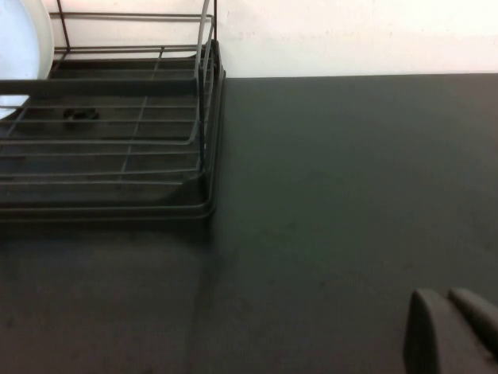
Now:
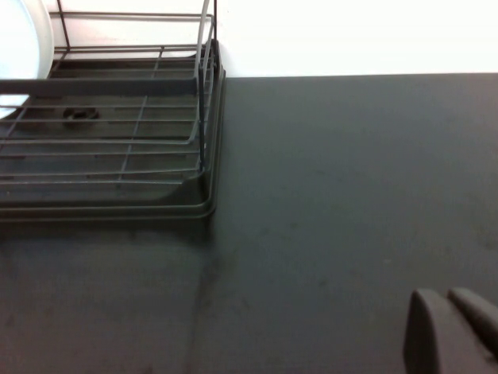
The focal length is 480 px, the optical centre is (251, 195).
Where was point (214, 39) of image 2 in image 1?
[214, 39]
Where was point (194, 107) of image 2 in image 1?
[194, 107]
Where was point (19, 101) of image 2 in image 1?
[19, 101]
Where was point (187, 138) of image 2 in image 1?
[187, 138]
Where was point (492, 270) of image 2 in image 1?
[493, 270]
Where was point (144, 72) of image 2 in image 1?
[144, 72]
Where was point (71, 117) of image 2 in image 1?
[71, 117]
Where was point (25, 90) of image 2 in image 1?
[24, 90]
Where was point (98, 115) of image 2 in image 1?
[98, 116]
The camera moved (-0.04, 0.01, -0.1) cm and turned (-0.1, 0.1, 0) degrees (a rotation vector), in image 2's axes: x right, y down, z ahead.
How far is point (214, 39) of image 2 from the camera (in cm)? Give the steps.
In image 1: (214, 39)
Lens distortion: small
With the camera's turn undone = (214, 39) rotated by (0.1, -0.1, 0) degrees = (213, 38)
Disparity in x = 213 - 214 = -1 px, too small to triangulate
Depth: about 61.2 cm
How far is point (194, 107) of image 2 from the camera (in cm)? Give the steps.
In image 1: (194, 107)
Lens distortion: small
With the camera's turn undone = (194, 107) rotated by (0.1, -0.1, 0) degrees = (193, 106)
Disparity in x = 193 - 194 = -1 px, too small to triangulate
Depth: about 53.9 cm
